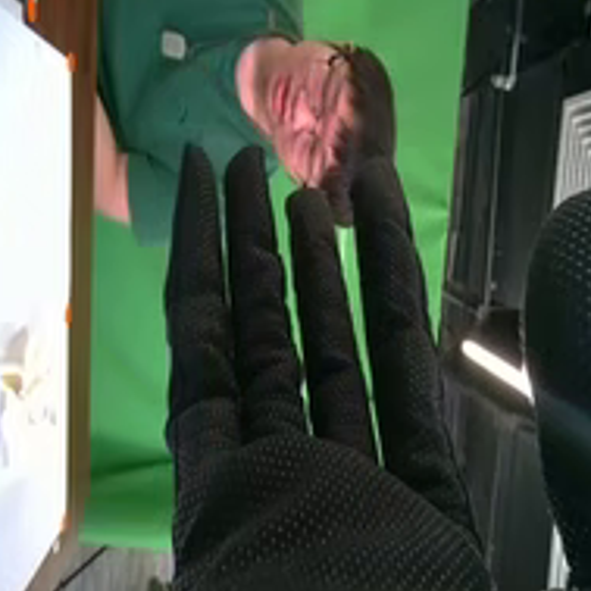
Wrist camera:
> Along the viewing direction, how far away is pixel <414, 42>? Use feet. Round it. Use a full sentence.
Pixel <414, 42> sits 5 ft from the camera.
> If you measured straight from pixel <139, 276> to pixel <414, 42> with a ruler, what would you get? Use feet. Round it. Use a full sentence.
The real-world distance between pixel <139, 276> and pixel <414, 42> is approximately 4 ft.
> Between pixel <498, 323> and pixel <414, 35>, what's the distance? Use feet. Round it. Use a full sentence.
The 3D distance between pixel <498, 323> and pixel <414, 35> comes to 5 ft.
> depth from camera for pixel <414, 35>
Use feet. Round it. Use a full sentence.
Pixel <414, 35> has a depth from the camera of 5 ft.
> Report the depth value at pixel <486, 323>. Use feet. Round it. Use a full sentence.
The z-distance from the camera to pixel <486, 323> is 8 ft.
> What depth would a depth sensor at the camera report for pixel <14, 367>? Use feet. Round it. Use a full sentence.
In camera coordinates, pixel <14, 367> has a depth of 1 ft.
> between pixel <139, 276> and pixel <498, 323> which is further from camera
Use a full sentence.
Looking at pixel <139, 276> and pixel <498, 323>, the one further back is pixel <498, 323>.
